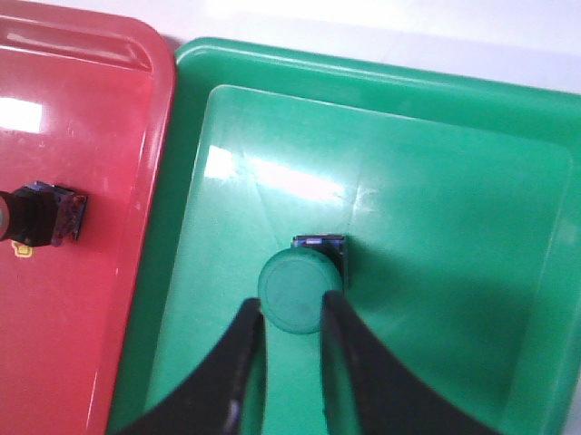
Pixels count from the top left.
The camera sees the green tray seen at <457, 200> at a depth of 0.25 m.
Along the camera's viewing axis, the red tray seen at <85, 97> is 0.30 m out.
